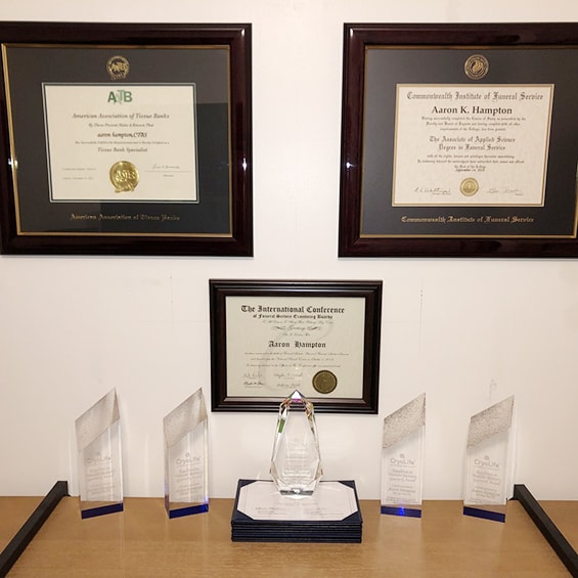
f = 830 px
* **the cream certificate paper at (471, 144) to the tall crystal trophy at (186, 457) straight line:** 0.71 m
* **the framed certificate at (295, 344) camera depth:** 1.46 m
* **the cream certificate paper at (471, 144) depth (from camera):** 1.39 m
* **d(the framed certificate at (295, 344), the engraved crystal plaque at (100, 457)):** 0.39 m
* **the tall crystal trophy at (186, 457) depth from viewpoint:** 1.43 m
